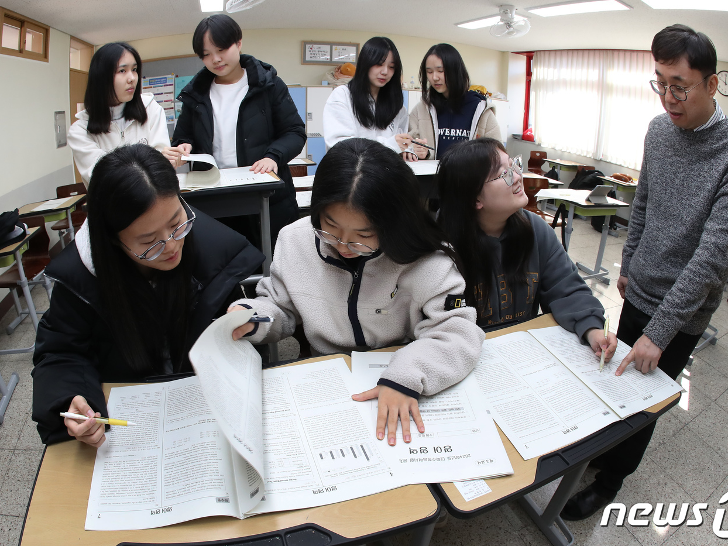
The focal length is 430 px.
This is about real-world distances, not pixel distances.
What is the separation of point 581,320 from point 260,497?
39.2 inches

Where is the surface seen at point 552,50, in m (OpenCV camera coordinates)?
(3.36, -3.97, 7.67)

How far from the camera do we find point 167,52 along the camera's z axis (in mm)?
6998

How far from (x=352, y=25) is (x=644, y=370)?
6.95 meters

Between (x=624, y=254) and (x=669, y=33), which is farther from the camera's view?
(x=624, y=254)

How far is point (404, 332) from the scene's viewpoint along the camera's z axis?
124 centimetres

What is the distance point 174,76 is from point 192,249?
7.24 meters

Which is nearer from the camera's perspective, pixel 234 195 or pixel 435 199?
pixel 435 199

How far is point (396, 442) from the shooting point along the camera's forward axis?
87 cm

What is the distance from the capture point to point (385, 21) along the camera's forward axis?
6.33m

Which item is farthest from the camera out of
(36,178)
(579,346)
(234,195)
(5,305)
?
(36,178)

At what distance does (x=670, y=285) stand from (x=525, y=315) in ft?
1.50

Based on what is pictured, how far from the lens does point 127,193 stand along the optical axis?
0.92 metres

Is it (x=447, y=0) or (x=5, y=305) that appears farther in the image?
(x=447, y=0)

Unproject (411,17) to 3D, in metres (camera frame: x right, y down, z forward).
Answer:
(0.65, -3.55, 5.97)

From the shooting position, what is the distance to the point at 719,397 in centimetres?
235

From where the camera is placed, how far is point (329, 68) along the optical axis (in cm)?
720

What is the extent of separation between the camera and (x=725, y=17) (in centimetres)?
335

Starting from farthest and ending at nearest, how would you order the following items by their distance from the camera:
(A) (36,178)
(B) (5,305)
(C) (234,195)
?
(A) (36,178), (B) (5,305), (C) (234,195)

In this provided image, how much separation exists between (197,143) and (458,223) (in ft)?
5.35

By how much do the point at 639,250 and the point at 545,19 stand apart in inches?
193

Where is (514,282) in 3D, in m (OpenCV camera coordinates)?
(0.51, 0.03, 1.45)

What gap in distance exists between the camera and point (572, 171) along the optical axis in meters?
6.94
